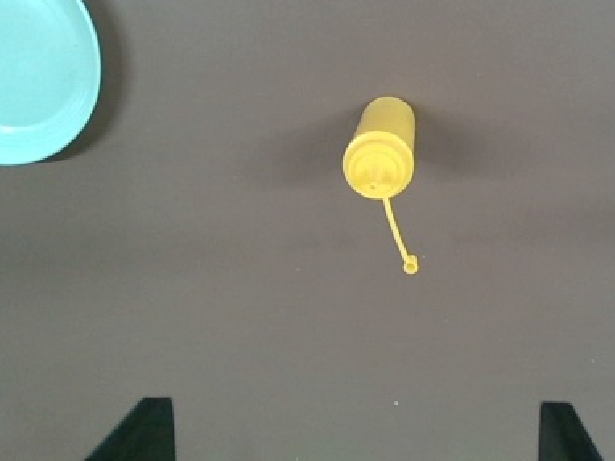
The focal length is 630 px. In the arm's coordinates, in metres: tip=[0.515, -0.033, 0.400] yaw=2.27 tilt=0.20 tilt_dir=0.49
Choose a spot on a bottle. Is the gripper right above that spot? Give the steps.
Bottle: pixel (380, 150)
Spot straight below the gripper: (398, 160)
Offset right in the image ~ -0.012 m
Offset up in the image ~ 0.006 m
Image right, in the arm's axes = (cos(yaw), sin(yaw)) = (cos(2.27), sin(2.27)) = (-0.644, 0.765)
Image up, in the arm's axes = (-sin(yaw), cos(yaw)) = (-0.765, -0.644)
Move = offset right * image right + offset up * image up = -0.012 * (-0.644, 0.765) + 0.006 * (-0.765, -0.644) = (0.003, -0.013) m
Goal = tip + move = (0.515, -0.033) + (0.003, -0.013) = (0.518, -0.046) m
Distance to move = sqrt(0.003**2 + (-0.013)**2) = 0.013 m
Lined up (within 0.02 m)? 0.013 < 0.02, so yes
